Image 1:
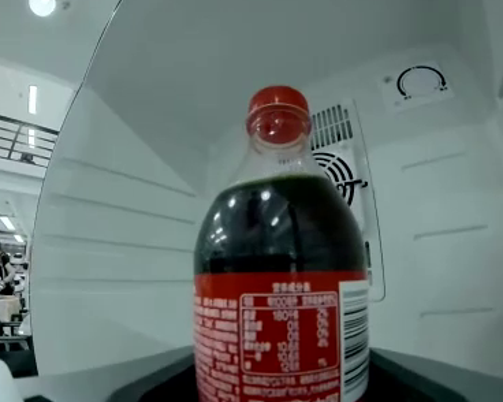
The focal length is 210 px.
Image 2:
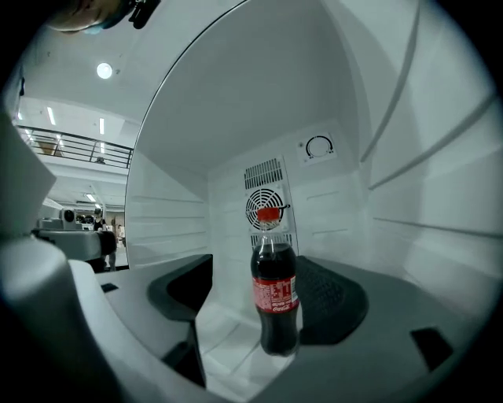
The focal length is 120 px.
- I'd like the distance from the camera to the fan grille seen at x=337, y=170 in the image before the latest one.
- 183 mm
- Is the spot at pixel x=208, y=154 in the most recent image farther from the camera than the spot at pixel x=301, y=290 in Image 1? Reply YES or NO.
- YES
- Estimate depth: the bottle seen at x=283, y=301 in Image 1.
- 46 mm
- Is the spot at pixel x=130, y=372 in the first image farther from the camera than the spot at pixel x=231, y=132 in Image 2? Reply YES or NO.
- NO
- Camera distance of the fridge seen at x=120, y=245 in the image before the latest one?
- 217 mm
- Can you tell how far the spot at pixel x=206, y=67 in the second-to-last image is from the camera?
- 228 mm
